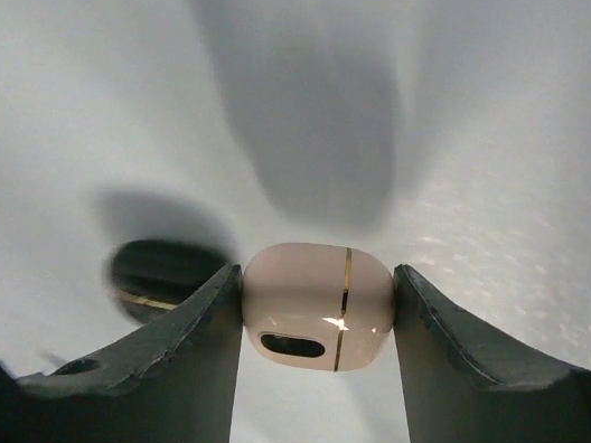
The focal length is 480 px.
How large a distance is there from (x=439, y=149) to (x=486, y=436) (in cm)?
9.0

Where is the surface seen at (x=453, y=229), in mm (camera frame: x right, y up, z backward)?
(52, -3, -155)

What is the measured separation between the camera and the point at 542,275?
159 millimetres

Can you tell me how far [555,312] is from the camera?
170 mm

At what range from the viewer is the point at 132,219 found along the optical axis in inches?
7.65

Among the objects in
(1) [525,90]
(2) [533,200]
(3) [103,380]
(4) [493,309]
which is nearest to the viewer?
(3) [103,380]

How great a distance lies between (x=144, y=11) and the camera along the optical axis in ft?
0.428

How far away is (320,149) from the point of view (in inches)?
5.77

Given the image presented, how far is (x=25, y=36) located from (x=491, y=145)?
0.460 ft

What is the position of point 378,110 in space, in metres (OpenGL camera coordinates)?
(0.023, 0.031, -0.132)

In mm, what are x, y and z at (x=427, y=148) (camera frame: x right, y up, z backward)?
(38, 21, -137)

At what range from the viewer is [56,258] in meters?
0.228

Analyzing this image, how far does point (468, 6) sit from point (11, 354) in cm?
34.0

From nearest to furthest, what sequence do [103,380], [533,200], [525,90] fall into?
[103,380], [525,90], [533,200]

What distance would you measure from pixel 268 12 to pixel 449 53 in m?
0.047

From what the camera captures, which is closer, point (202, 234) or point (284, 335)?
point (284, 335)

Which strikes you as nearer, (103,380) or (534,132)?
(103,380)

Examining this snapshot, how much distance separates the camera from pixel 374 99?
130 millimetres

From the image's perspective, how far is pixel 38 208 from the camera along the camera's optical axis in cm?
20.5

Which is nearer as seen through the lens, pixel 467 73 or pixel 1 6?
pixel 467 73

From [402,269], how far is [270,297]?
0.037 metres

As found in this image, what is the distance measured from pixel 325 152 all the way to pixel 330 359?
0.202ft

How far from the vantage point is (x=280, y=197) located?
165mm
